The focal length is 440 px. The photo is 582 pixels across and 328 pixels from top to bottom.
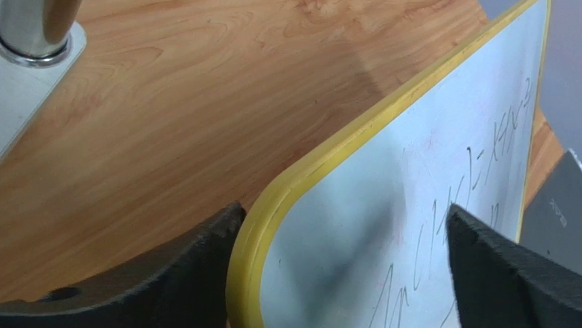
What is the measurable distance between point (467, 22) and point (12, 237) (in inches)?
23.42

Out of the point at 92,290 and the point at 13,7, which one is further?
the point at 13,7

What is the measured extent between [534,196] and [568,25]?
0.260 meters

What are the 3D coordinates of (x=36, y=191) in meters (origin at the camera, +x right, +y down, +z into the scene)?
(-0.132, 0.014, 0.247)

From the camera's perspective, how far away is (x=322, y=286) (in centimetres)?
12.4

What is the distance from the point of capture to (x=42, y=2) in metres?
0.174

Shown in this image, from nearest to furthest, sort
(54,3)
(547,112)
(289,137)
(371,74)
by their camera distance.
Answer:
(54,3)
(289,137)
(371,74)
(547,112)

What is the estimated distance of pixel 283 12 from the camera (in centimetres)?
39.5

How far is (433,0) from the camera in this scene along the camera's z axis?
568mm

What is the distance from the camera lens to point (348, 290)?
0.447 feet

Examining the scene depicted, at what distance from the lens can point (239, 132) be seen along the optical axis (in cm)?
32.9

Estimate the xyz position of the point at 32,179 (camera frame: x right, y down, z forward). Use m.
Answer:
(-0.134, 0.008, 0.247)

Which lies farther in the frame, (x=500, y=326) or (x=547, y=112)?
(x=547, y=112)

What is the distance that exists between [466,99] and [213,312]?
135mm

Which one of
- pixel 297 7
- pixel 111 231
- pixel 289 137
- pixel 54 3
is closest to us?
pixel 54 3

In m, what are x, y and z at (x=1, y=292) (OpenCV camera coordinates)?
(-0.135, 0.061, 0.225)

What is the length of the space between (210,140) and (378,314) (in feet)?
0.629

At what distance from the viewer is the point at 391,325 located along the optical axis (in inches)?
6.71

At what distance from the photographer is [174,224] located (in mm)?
280

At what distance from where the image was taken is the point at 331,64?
0.410 metres

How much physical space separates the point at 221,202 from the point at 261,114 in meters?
0.080

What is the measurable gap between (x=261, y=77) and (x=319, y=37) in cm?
8.9
